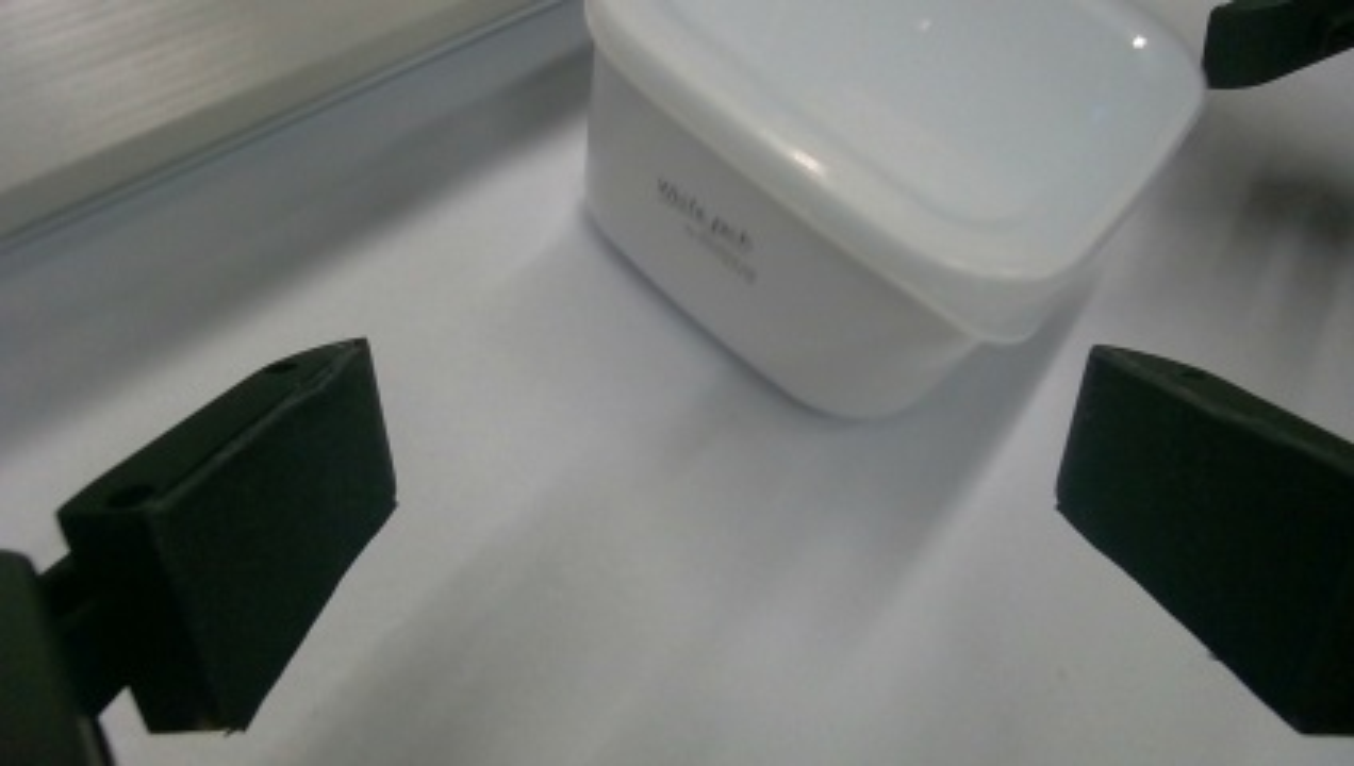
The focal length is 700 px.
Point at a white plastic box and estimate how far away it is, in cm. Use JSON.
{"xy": [873, 161], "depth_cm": 12.5}
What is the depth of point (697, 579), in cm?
14.3
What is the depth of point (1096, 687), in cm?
14.8
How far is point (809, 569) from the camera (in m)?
0.15
